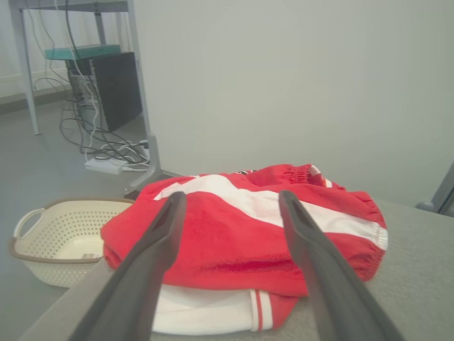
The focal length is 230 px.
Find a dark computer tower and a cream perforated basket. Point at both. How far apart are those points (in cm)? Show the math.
Dark computer tower: at (109, 78), depth: about 133.6 cm
Cream perforated basket: at (56, 247), depth: about 63.4 cm
Difference across the image: about 82.2 cm
Depth difference = 133.6 - 63.4 = 70.2 cm
Total distance = sqrt(difference across the image^2 + depth difference^2) = sqrt(82.2^2 + 70.2^2) = 108.1 cm
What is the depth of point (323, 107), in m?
0.60
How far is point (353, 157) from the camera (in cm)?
63.1
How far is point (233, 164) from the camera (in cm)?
80.4
